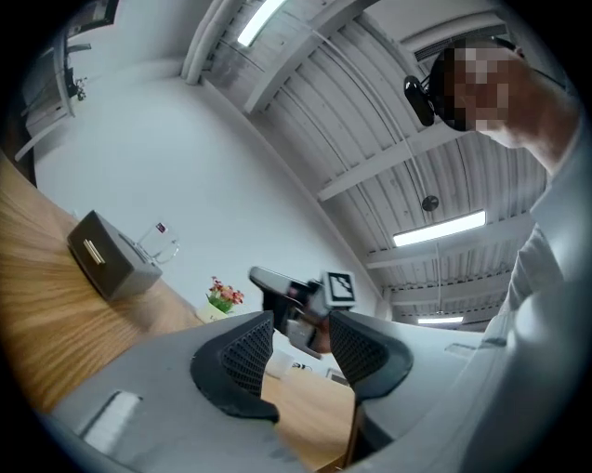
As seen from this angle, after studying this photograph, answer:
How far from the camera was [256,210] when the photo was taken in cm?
153.2

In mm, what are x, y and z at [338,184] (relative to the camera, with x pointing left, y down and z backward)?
(-584, -716, -1814)

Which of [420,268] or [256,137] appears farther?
[420,268]

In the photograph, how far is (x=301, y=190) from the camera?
205.7 cm

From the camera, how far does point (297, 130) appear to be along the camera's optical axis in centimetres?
180.8

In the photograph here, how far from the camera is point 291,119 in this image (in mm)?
1725

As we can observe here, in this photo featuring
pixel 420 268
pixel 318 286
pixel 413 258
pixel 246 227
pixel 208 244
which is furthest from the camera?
pixel 420 268

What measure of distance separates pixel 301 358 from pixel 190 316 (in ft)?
5.082

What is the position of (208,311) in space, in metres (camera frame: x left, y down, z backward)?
(0.347, 0.298, -0.466)

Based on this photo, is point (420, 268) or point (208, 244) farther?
point (420, 268)

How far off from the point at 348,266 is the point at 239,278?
1.862 meters

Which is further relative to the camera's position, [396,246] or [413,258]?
[396,246]

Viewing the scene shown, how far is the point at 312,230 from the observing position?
2.004 metres

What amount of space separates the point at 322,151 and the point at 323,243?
138.6 cm

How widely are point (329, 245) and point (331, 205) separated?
67.0 cm

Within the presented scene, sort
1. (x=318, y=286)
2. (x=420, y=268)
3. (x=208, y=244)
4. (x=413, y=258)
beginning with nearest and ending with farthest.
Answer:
1. (x=318, y=286)
2. (x=208, y=244)
3. (x=413, y=258)
4. (x=420, y=268)

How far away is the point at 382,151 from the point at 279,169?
1.414 meters

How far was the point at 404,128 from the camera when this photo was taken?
1.173m

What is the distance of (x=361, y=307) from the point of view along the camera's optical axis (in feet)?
7.606

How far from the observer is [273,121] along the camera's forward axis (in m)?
1.838

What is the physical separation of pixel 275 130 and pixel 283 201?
47.75 inches

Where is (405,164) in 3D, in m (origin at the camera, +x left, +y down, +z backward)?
(-1.444, -0.964, -1.450)

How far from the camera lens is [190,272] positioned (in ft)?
3.275
